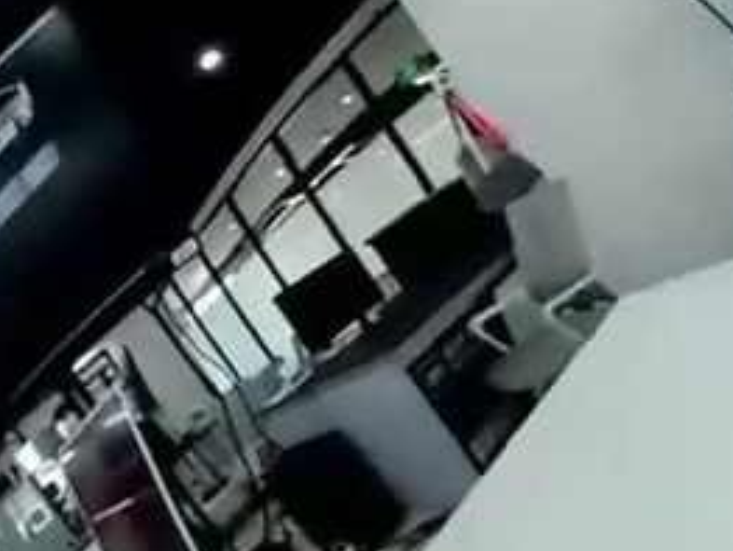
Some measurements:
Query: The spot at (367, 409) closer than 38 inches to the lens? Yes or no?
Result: No
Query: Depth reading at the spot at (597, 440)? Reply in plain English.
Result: It's 24.9 inches away.
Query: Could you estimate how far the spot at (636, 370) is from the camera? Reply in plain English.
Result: Estimated at 29.0 inches.
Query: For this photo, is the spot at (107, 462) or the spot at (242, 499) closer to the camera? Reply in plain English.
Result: Should be the spot at (107, 462).
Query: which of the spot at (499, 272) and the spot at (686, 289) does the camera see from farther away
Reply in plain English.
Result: The spot at (499, 272) is deeper.
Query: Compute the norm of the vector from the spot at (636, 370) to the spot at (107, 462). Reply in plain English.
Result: About 27.6 inches.
